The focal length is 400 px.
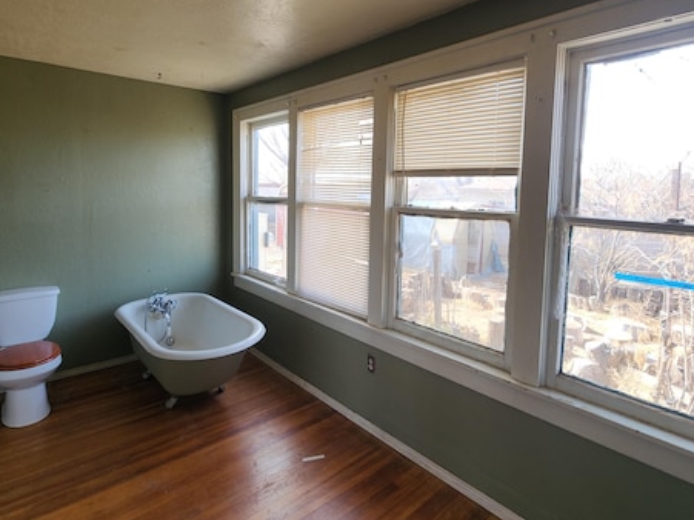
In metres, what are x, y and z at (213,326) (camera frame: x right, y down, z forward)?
(-1.10, 0.53, 3.37)

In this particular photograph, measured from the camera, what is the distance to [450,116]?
198 centimetres

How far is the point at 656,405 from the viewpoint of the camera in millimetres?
1512

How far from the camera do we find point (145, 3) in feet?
6.05

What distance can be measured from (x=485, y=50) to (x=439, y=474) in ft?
7.09

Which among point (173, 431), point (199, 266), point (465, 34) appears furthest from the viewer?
point (199, 266)

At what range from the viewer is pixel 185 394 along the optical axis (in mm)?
2848

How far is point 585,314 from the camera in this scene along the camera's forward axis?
165 centimetres

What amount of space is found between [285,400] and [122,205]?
6.88 feet

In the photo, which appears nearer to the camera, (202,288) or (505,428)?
(505,428)

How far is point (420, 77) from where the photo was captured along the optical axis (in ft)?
6.63

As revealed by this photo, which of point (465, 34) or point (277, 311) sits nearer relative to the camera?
point (465, 34)

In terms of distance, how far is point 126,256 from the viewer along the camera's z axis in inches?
136

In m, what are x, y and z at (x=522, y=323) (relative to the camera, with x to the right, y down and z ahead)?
(0.78, 0.27, 1.77)

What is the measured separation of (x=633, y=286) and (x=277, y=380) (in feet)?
8.35

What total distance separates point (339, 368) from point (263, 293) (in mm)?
1053

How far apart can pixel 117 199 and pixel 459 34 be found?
2935mm

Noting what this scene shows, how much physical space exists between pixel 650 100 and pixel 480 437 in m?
1.64

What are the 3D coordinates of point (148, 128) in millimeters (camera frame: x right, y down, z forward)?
(-1701, -1148, 3356)

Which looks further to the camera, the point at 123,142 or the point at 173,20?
the point at 123,142

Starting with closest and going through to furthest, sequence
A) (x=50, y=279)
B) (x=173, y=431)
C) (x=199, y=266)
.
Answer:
(x=173, y=431), (x=50, y=279), (x=199, y=266)

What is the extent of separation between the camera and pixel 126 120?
325 cm

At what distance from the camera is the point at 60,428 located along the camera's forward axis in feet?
8.69
